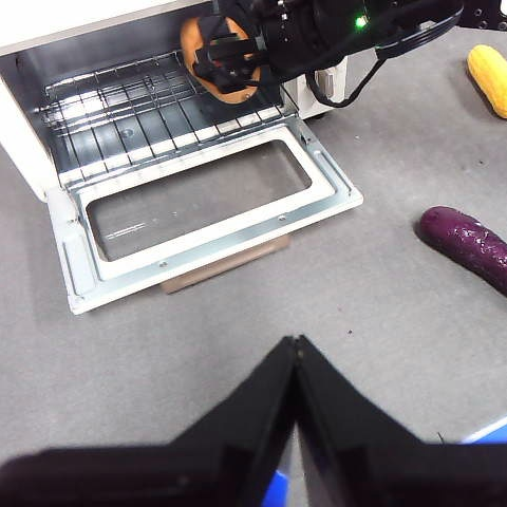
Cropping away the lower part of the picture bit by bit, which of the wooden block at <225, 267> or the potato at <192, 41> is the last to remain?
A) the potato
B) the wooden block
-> A
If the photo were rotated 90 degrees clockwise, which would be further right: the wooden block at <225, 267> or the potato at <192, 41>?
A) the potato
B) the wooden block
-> A
